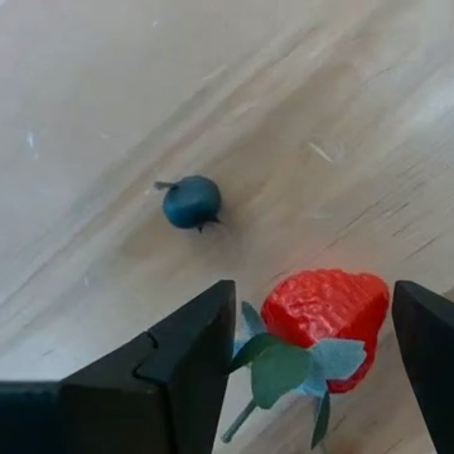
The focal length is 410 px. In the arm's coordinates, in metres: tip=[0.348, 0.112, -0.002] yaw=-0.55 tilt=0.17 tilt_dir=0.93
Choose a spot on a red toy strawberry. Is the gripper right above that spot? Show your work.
Red toy strawberry: pixel (309, 351)
Spot straight below the gripper: (323, 301)
Offset right in the picture ≈ -0.004 m
Offset up in the picture ≈ -0.009 m
Picture right, in the arm's axes = (cos(yaw), sin(yaw)) = (cos(-0.55), sin(-0.55)) = (0.853, -0.523)
Picture up, in the arm's axes = (-sin(yaw), cos(yaw)) = (0.523, 0.853)
Move = offset right × picture right + offset up × picture up = -0.004 × (0.853, -0.523) + (-0.009) × (0.523, 0.853) = (-0.008, -0.006) m
Target = tip + move = (0.348, 0.112) + (-0.008, -0.006) = (0.340, 0.106) m
Distance to move = √((-0.008)² + (-0.006)²) = 0.010 m
Lined up (within 0.02 m)? 0.010 < 0.02, so yes
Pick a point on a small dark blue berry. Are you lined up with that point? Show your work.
Small dark blue berry: pixel (191, 203)
Spot straight below the gripper: (323, 301)
Offset right in the picture ≈ -0.033 m
Offset up in the picture ≈ 0.027 m
Picture right, in the arm's axes = (cos(yaw), sin(yaw)) = (cos(-0.55), sin(-0.55)) = (0.853, -0.523)
Picture up, in the arm's axes = (-sin(yaw), cos(yaw)) = (0.523, 0.853)
Move = offset right × picture right + offset up × picture up = -0.033 × (0.853, -0.523) + 0.027 × (0.523, 0.853) = (-0.014, 0.040) m
Target = tip + move = (0.348, 0.112) + (-0.014, 0.040) = (0.334, 0.152) m
Distance to move = √((-0.014)² + 0.040²) = 0.042 m
Lined up (within 0.02 m)? 0.042 ≥ 0.02, so no
